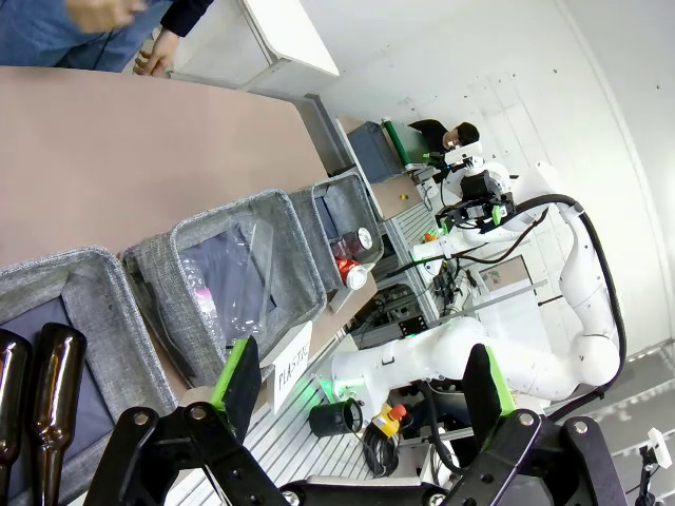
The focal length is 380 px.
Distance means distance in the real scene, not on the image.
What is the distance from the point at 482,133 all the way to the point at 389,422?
2.928m

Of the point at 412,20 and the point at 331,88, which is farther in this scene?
the point at 331,88

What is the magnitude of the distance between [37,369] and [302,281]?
0.459 meters

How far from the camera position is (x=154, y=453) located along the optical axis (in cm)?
8.8

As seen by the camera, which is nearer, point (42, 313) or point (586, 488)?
point (586, 488)

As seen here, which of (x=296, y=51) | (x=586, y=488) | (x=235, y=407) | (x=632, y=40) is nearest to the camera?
(x=586, y=488)

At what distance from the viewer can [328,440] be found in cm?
88.3

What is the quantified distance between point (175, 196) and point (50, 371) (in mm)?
348

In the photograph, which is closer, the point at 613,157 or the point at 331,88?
the point at 613,157

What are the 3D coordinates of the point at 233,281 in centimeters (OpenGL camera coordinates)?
(-16.8, -3.8, -60.2)

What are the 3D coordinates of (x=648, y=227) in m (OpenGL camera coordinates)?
(2.860, 0.289, -2.688)

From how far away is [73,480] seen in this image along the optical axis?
0.900 ft

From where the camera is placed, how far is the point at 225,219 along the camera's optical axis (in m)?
0.589

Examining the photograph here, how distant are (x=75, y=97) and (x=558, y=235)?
3.580 m

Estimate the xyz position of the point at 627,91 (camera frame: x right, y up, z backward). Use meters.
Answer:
(2.544, 1.471, -2.433)

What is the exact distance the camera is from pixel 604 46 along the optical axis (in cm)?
240.3

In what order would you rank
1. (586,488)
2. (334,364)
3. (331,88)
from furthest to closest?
(331,88) → (334,364) → (586,488)

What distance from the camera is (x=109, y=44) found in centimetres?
52.4

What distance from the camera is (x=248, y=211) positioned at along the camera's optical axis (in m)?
0.649

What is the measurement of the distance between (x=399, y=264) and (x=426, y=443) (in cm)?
107.1

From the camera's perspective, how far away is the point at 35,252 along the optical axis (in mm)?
337

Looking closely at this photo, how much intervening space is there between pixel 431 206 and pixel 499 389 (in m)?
2.944

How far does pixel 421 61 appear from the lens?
3.147 metres
